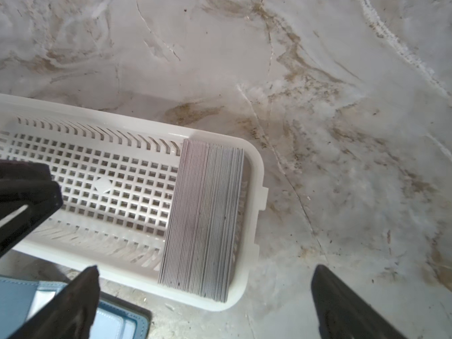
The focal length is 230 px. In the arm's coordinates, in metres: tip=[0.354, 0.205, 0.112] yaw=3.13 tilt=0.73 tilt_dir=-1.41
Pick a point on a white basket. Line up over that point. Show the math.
White basket: at (103, 184)
Where the gripper would land: (214, 260)
Offset right in the image ≈ -0.107 m
Offset up in the image ≈ 0.050 m
Image right, in the arm's axes = (cos(yaw), sin(yaw)) = (cos(3.13), sin(3.13)) = (-1.000, 0.012)
Image up, in the arm's axes = (-sin(yaw), cos(yaw)) = (-0.012, -1.000)
Move = offset right · image right + offset up · image up = -0.107 · (-1.000, 0.012) + 0.050 · (-0.012, -1.000) = (0.106, -0.051) m
Target = tip + move = (0.354, 0.205) + (0.106, -0.051) = (0.460, 0.154) m
Distance to move = √(0.106² + (-0.051)²) = 0.118 m
Lined up to begin with (within 0.02 m)? 0.118 ≥ 0.02, so no
